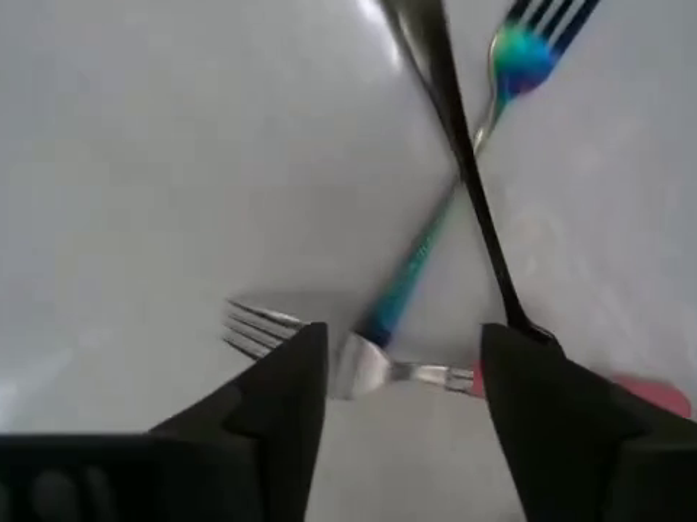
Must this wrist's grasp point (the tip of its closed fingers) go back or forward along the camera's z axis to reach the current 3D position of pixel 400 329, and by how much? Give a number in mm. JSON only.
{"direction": "forward", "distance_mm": 77}

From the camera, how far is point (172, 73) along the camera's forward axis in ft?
0.537

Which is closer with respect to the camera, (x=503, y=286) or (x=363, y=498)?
(x=503, y=286)

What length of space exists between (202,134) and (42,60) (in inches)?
2.31

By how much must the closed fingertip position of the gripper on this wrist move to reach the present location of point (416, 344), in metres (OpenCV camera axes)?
(0.013, 0.014, 0.079)

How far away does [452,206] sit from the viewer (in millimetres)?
173

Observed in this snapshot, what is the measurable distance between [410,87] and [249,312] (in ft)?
0.339

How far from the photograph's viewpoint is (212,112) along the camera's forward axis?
0.167 m

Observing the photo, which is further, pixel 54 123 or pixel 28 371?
pixel 28 371

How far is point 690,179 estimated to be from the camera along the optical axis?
0.168m

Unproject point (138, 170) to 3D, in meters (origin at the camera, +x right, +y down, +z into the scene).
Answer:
(-0.076, -0.033, 0.173)

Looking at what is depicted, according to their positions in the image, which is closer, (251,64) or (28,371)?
(251,64)

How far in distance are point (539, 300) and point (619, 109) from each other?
0.075 metres

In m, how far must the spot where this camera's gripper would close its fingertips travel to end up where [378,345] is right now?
0.081

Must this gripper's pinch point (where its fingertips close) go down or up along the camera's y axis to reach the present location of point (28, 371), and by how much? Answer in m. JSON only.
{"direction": "down", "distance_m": 0.027}

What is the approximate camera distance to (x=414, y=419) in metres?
0.196

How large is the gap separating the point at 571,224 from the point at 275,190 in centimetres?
11.1

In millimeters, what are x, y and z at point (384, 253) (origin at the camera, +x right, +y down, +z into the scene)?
(14, -3, 178)

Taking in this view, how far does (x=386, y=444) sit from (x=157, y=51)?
6.91 inches

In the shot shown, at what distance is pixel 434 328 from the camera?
7.32 inches

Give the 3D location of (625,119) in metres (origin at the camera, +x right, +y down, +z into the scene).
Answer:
(0.098, -0.050, 0.163)

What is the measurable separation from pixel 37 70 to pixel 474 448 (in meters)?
0.221

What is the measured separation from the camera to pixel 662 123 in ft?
0.535

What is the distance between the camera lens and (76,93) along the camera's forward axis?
0.545 feet

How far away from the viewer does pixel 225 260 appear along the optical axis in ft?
0.592
